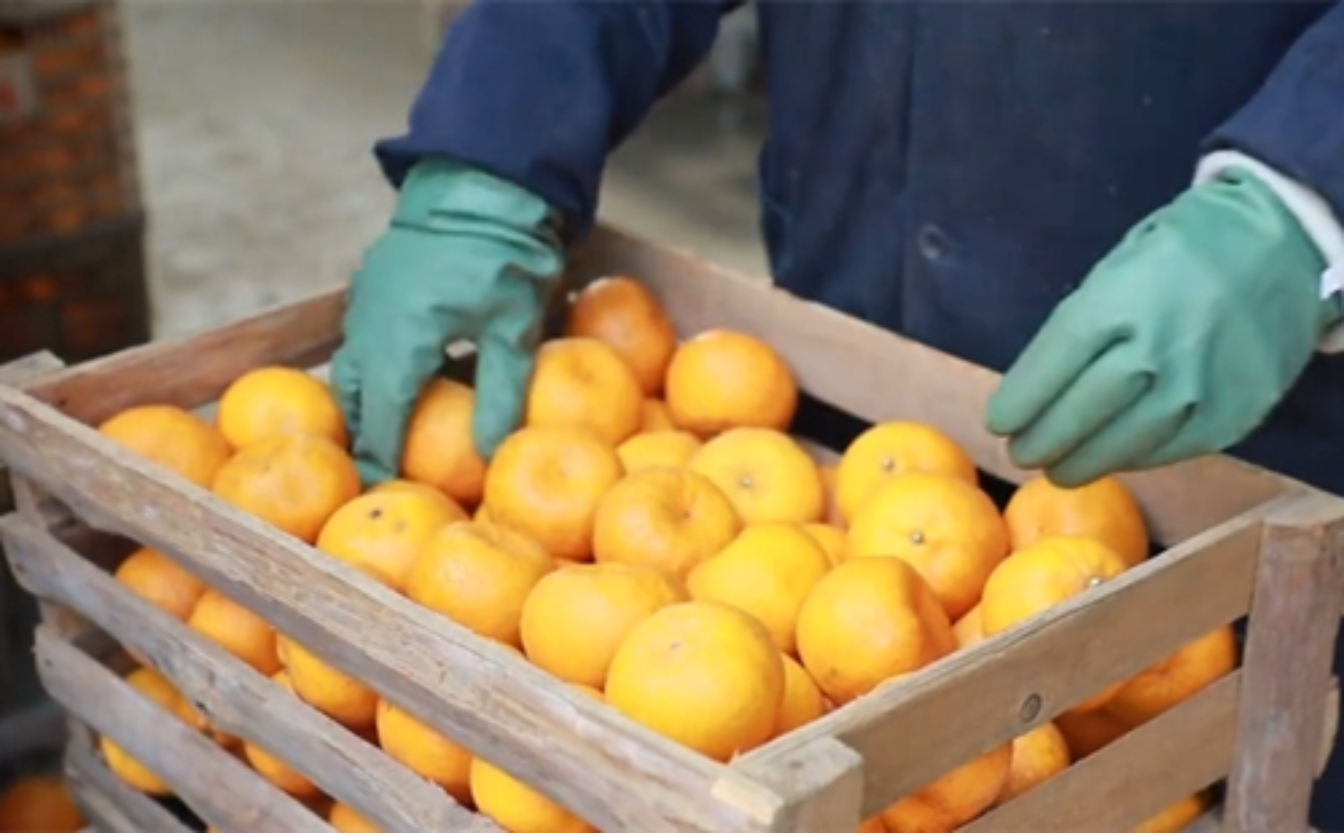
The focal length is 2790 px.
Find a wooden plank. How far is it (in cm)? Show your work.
Location: (899, 374)
Edges: (576, 251), (1237, 514)
Apparent size = √((1237 − 576)² + (514 − 251)²) = 711 px
True size ≈ 37.7 cm
Depth = focal length × true size ÷ apparent size = 2790 × 37.7 ÷ 711 = 147.9 cm
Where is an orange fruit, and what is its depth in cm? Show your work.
Location: (700, 678)
Edges: (616, 654), (780, 702)
Apparent size = √((780 − 616)² + (702 − 654)²) = 171 px
True size ≈ 6.9 cm
Depth = focal length × true size ÷ apparent size = 2790 × 6.9 ÷ 171 = 112.6 cm
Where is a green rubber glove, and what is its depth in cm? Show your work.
Location: (444, 302)
Edges: (366, 482), (501, 181)
Apparent size = √((501 − 366)² + (482 − 181)²) = 330 px
True size ≈ 17.3 cm
Depth = focal length × true size ÷ apparent size = 2790 × 17.3 ÷ 330 = 146.3 cm
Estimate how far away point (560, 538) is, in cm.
135.8
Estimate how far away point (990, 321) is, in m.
1.54
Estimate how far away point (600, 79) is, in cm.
150.8
